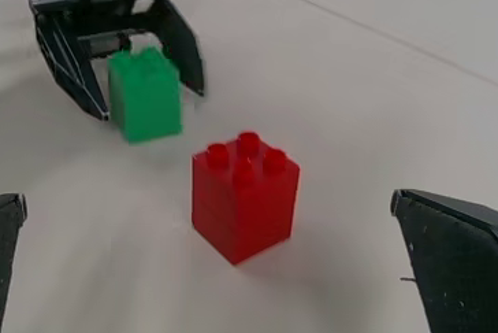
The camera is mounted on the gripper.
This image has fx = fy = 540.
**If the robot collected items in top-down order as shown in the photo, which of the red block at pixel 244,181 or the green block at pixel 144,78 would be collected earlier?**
The green block

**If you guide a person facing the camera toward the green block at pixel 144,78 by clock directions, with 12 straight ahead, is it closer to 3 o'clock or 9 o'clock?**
3 o'clock

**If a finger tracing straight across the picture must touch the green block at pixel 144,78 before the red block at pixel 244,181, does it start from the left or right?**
Left

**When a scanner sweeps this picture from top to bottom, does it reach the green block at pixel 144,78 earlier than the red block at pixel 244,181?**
Yes

